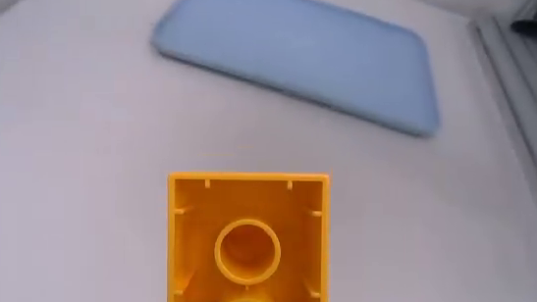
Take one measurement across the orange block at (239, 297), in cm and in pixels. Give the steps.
True size ≈ 3.4 cm
Edge pixels: (167, 297), (327, 297)
Apparent size = 327 - 167 = 160 px
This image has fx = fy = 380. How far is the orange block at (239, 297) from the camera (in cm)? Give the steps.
Depth = focal length × true size / apparent size = 380 × 3.4 / 160 = 8.1 cm
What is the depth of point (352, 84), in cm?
50.6
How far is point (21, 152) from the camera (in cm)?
33.5
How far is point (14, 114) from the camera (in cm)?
36.1
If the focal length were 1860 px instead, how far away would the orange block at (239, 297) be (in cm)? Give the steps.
Depth = focal length × true size / apparent size = 1860 × 3.4 / 160 = 39.5 cm
